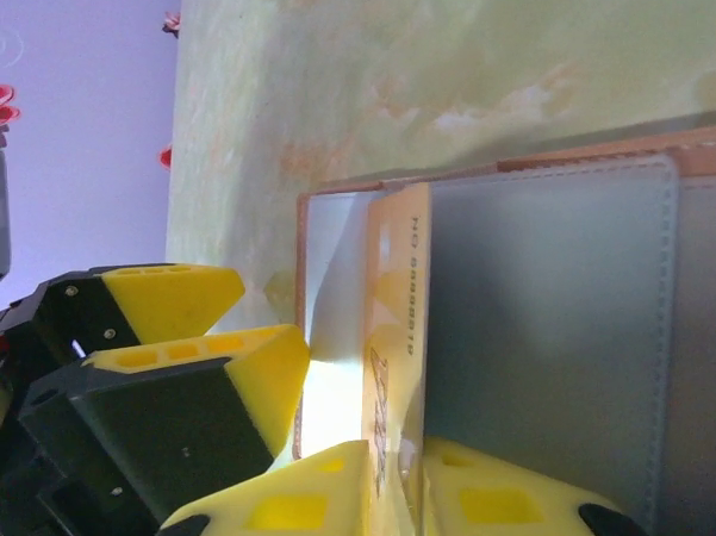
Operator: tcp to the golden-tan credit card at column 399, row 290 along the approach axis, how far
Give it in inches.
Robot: About 0.5 in.
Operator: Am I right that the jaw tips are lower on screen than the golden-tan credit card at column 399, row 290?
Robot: Yes.
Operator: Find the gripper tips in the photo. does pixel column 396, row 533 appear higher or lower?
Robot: Lower.
